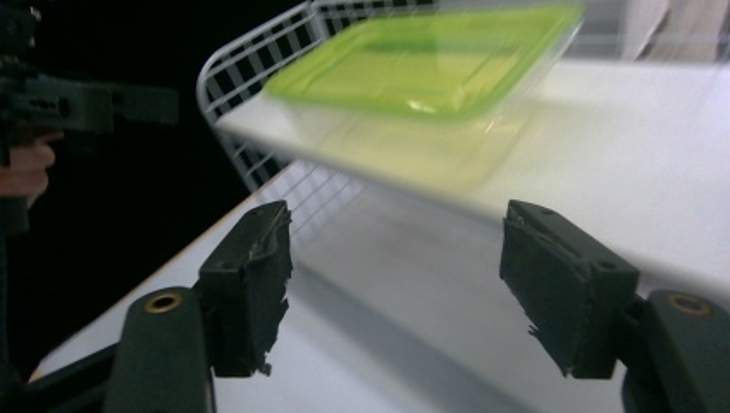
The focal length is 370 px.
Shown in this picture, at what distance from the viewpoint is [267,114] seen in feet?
1.115

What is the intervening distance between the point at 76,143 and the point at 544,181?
0.296m

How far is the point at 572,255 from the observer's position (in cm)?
7.2

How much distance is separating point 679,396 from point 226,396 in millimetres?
401

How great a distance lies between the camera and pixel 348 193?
521 mm

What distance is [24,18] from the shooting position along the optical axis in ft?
0.774

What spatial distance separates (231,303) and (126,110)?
0.678ft

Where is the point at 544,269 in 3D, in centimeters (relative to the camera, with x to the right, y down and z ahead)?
(3.8, 1.3, 7.9)

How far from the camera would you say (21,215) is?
258 millimetres

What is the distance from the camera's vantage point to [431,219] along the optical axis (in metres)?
0.438

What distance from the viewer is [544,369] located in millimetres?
286

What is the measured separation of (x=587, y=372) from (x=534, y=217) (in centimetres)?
3.3

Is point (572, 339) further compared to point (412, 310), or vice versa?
point (412, 310)

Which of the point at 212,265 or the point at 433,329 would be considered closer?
the point at 212,265

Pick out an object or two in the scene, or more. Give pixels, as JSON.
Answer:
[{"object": "green box", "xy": [431, 59]}]

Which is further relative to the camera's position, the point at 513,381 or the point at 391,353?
the point at 391,353

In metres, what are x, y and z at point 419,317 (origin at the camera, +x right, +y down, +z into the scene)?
(0.053, 0.105, 0.357)

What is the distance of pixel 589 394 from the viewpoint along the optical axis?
265 mm
